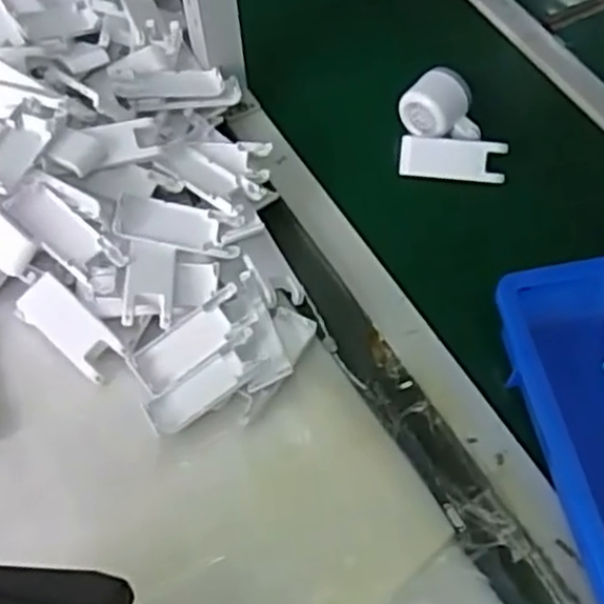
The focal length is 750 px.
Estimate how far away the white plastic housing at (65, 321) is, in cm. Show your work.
Edges: (40, 277), (127, 359)
True size ≈ 9.8 cm
Size in the image = √((127 - 40)² + (359 - 277)²) = 120 px
Distance from the camera = focal length × true size / size in the image = 750 × 9.8 / 120 = 61.3 cm
